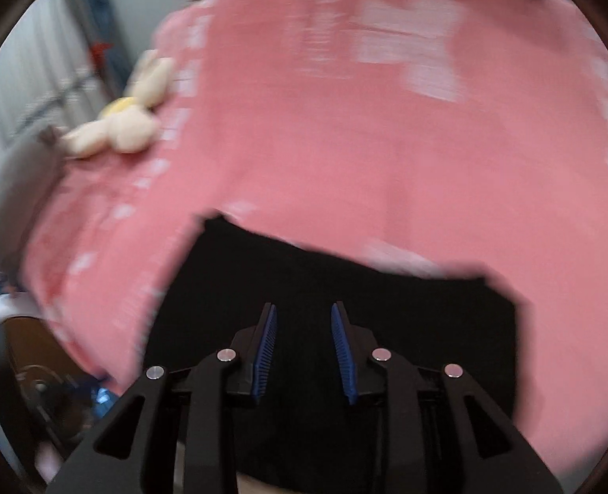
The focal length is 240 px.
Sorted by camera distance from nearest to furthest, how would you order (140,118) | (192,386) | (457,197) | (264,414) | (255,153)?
(192,386) < (264,414) < (457,197) < (255,153) < (140,118)

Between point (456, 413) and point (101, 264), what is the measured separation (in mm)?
551

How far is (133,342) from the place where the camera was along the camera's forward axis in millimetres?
235

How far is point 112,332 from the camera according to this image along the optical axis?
25.8cm

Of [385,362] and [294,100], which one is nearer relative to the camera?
[385,362]

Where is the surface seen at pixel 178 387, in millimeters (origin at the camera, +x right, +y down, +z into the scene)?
(-41, 46, 62)

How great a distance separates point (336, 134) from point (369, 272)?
0.274 m

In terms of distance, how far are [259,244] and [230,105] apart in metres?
0.372

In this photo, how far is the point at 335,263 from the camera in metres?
0.239

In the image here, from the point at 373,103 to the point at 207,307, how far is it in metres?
0.417

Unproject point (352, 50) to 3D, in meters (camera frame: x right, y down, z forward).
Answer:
(0.096, -0.391, 0.359)

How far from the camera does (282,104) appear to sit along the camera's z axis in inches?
16.30

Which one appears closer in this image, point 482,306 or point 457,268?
point 482,306

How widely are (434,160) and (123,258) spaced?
1.808ft

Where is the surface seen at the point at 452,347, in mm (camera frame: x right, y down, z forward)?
(117, 79, 153)

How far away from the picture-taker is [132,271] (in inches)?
12.34

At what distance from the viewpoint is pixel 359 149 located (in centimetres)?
37.3

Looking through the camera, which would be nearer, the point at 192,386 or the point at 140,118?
the point at 192,386

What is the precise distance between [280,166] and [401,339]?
12.74 inches

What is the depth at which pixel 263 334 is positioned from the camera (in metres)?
0.094

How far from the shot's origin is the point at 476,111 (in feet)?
0.988

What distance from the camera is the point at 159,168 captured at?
0.524 m

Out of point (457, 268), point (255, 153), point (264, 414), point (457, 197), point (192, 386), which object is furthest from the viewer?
point (255, 153)
